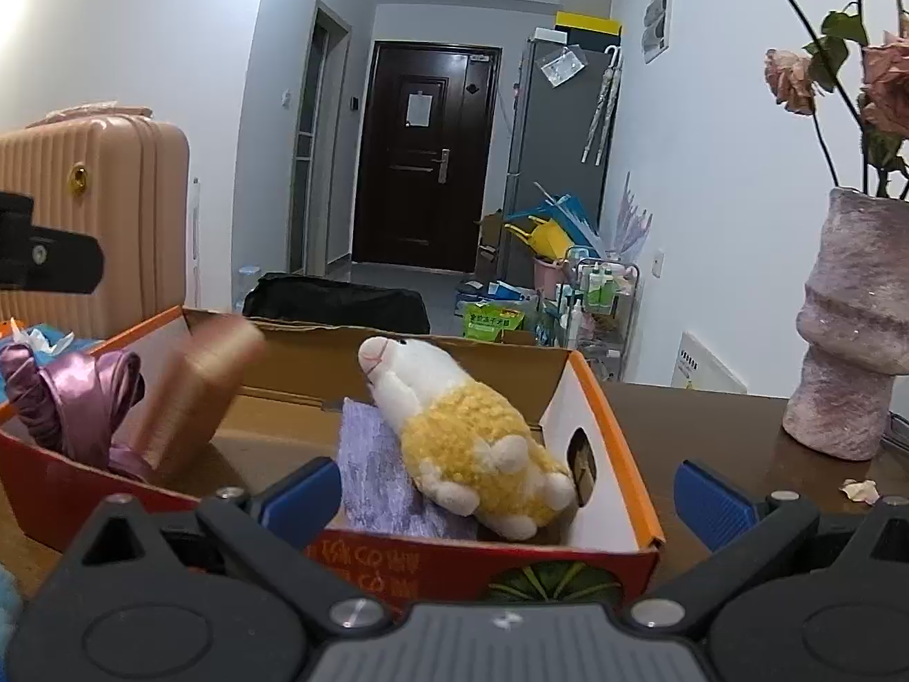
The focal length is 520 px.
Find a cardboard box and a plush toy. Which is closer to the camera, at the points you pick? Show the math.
Cardboard box: pixel (284, 418), depth ≈ 36.6 cm
Plush toy: pixel (472, 455), depth ≈ 22.2 cm
Compare the depths: 22.2 < 36.6
Closer: plush toy
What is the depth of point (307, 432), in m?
0.352
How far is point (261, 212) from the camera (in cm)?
276.0
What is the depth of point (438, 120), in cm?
435.6
